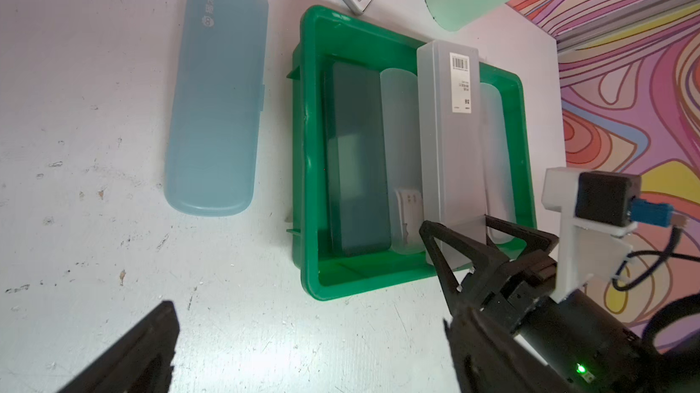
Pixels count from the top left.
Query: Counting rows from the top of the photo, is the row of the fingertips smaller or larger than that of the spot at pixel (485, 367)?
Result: Smaller
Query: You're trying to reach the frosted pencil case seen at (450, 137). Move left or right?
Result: right
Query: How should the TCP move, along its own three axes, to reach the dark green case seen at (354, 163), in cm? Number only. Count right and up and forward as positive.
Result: 4.5, -5.5, 20.9
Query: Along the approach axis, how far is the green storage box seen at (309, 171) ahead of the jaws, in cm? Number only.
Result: 14.8
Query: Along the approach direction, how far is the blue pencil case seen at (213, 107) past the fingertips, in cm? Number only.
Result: 18.2
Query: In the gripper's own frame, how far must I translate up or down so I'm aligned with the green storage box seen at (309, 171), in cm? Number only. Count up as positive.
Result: -3.0
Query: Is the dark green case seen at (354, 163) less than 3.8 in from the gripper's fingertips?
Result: No
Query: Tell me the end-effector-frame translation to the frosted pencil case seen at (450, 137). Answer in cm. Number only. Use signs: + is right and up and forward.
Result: 14.3, -2.6, 20.8
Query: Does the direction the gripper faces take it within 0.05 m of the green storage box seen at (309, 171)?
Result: Yes
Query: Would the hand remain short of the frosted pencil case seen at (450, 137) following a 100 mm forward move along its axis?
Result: Yes
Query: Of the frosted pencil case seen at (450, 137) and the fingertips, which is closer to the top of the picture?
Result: The frosted pencil case seen at (450, 137)
